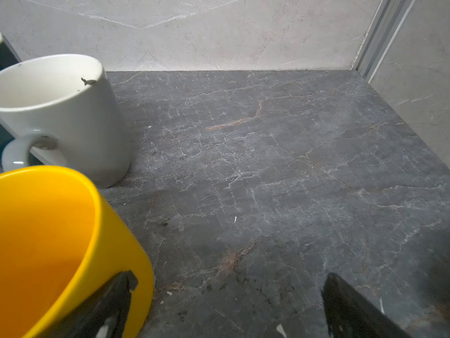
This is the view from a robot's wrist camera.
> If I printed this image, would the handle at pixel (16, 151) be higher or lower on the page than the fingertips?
In the image, the handle at pixel (16, 151) appears higher than the fingertips.
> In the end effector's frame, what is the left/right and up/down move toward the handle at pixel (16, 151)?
Shift 0.133 m left and 0.042 m up.
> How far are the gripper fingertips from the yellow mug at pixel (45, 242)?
0.111 m.
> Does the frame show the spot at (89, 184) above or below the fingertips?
In the frame, the spot at (89, 184) is above the fingertips.
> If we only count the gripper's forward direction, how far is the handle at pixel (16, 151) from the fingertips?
Around 0.051 m to go.
